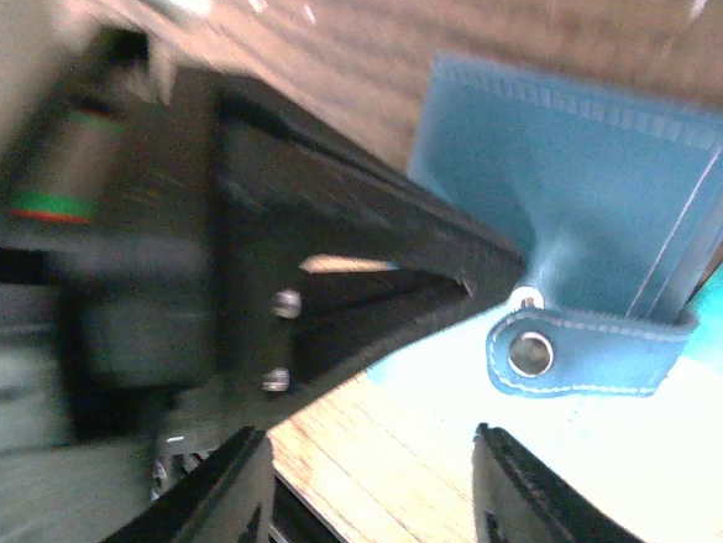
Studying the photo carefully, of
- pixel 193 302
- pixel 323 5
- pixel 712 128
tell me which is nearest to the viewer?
pixel 193 302

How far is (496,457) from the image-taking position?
8.1cm

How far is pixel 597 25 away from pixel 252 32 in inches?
4.85

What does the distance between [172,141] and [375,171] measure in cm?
4.4

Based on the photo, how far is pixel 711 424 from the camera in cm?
12.0

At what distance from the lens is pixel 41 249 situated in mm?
44

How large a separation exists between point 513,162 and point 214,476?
0.094 m

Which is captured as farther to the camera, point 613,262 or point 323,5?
point 323,5

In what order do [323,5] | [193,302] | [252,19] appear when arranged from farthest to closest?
[252,19] > [323,5] > [193,302]

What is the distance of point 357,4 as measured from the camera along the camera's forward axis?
0.152 metres

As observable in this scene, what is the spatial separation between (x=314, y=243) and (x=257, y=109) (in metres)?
0.030

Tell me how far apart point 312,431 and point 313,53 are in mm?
163

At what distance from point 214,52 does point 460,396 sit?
0.166 m

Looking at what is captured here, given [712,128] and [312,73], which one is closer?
[712,128]

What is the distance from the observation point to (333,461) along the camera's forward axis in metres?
0.226

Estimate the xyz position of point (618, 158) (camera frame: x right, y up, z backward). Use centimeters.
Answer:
(5.5, 2.4, -10.3)

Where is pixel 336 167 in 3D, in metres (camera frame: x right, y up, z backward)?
(-0.004, 0.018, -0.084)

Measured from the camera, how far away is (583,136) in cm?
10.6

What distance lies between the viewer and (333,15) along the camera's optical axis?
0.159 m

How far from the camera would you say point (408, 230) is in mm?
89

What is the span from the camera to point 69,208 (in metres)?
0.049

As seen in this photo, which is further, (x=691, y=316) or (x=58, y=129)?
(x=691, y=316)

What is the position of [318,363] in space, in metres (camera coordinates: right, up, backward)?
(-0.010, -0.020, -0.107)
